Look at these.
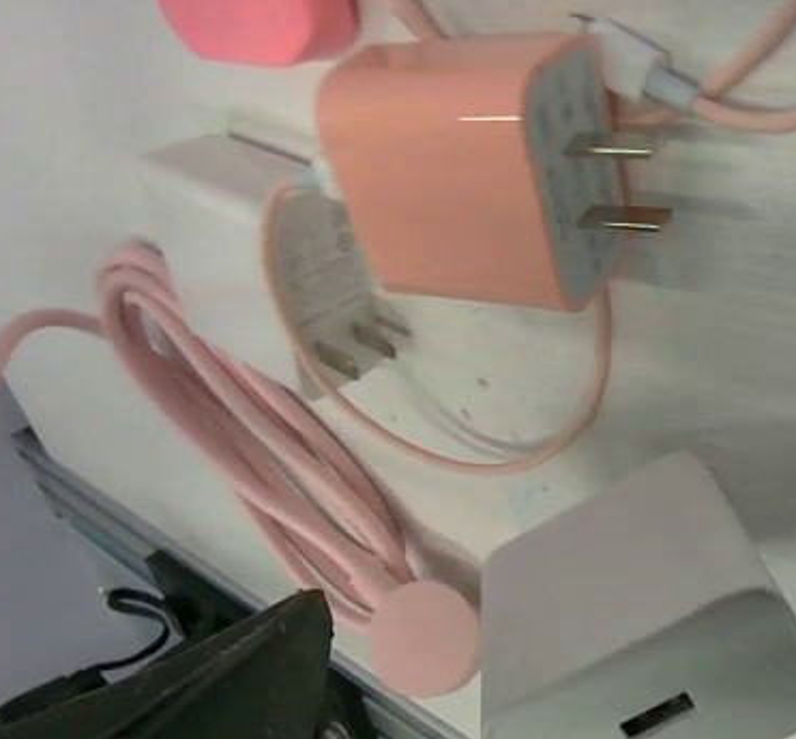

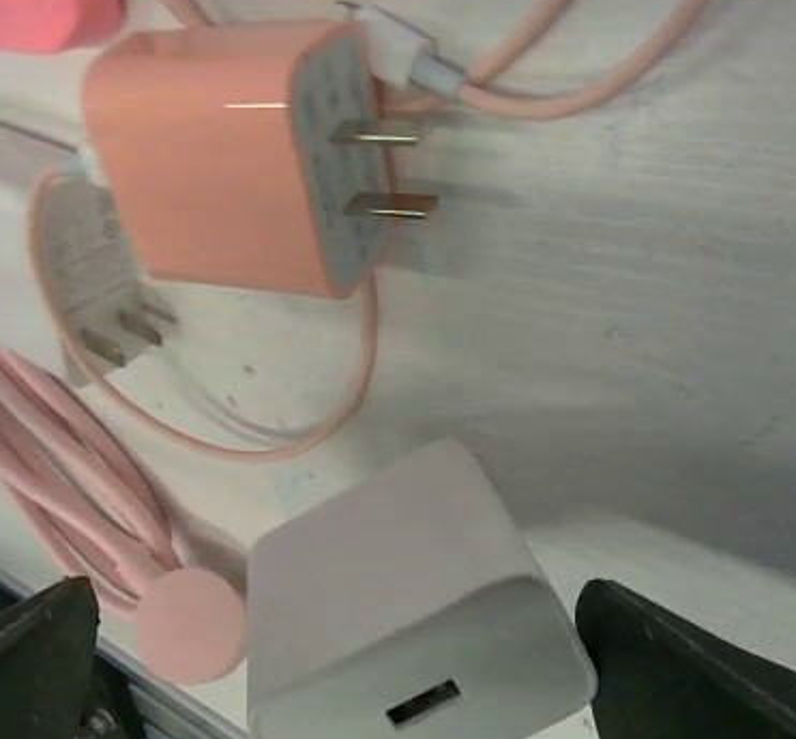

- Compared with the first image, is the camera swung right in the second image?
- Yes
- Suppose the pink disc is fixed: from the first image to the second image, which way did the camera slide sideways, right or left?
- Right
